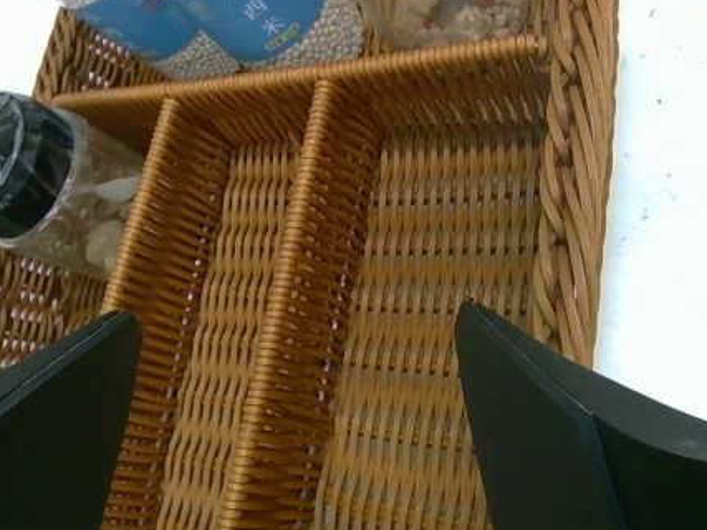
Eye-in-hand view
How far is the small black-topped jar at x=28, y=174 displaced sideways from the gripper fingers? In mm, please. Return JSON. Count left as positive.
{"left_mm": 106}
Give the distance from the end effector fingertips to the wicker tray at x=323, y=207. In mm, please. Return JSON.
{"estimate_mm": 108}
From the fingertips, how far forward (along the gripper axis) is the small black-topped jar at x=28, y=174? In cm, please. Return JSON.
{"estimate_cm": 10.0}
